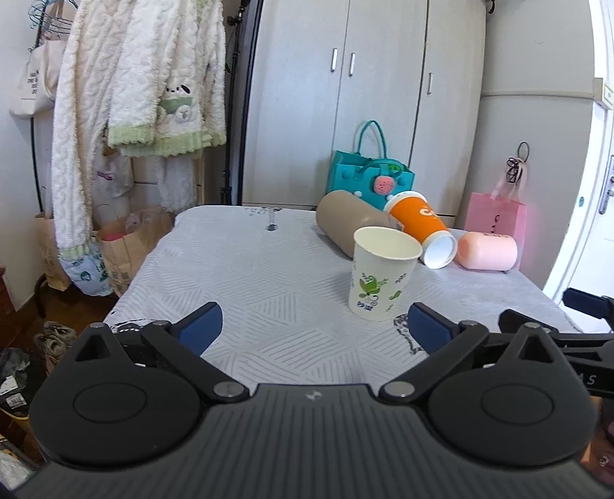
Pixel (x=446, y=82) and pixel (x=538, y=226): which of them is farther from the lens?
pixel (x=446, y=82)
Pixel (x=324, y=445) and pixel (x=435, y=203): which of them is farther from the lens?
pixel (x=435, y=203)
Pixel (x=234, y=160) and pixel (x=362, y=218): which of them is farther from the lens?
pixel (x=234, y=160)
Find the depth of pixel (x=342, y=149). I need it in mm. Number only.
1072
